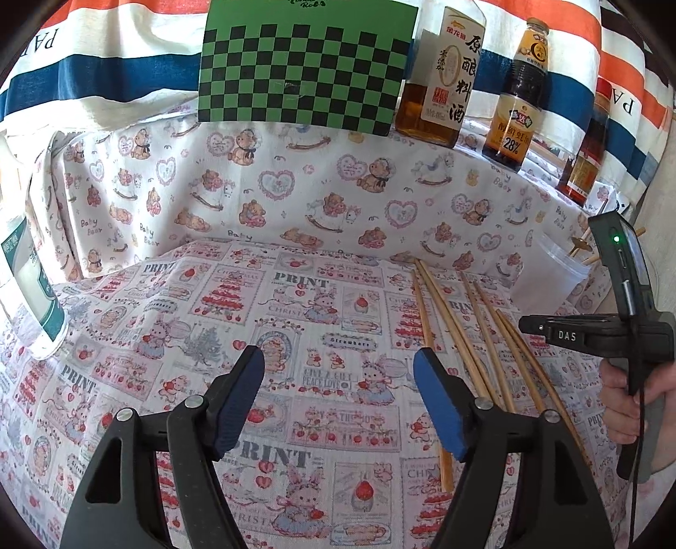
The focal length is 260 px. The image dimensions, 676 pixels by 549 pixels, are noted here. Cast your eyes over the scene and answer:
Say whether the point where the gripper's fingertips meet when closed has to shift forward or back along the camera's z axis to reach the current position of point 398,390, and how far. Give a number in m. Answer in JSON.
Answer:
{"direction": "forward", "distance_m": 0.048}

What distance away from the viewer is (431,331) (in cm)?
23.1

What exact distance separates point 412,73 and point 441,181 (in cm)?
12.4

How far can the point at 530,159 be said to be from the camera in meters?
0.322

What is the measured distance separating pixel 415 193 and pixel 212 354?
0.244m

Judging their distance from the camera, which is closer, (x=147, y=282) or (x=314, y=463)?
(x=314, y=463)

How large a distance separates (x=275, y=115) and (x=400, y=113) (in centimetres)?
13.3

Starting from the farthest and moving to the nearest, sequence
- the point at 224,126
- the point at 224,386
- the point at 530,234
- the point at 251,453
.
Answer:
the point at 530,234 > the point at 224,126 > the point at 251,453 > the point at 224,386

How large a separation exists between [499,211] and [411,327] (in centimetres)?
18.4

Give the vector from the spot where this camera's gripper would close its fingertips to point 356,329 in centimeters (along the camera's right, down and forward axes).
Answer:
(1.8, 0.6, 8.9)

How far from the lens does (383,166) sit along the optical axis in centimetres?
23.4

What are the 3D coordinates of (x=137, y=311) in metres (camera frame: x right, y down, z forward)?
(-0.195, 0.029, 0.198)

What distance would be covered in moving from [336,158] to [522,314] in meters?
0.298

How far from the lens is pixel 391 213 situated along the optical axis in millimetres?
266

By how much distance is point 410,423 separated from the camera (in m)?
0.158

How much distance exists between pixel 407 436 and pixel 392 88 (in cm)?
26.6

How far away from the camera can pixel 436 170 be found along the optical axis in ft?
0.776

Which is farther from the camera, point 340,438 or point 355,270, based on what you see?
point 355,270

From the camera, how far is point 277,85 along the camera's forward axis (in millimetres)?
164

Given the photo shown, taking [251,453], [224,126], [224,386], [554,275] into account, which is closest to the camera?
[224,386]

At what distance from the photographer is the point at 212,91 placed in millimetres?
161

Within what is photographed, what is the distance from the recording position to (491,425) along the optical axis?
0.060m

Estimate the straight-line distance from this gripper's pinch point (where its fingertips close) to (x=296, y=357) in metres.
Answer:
0.068

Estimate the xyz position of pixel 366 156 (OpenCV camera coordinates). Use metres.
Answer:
(0.028, -0.120, 0.227)

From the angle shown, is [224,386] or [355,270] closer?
[224,386]

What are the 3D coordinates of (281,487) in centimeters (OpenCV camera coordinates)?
(-3.2, 11.8, 11.2)

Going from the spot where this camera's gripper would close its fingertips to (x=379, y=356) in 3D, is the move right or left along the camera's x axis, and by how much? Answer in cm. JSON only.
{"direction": "right", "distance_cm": 3.5}
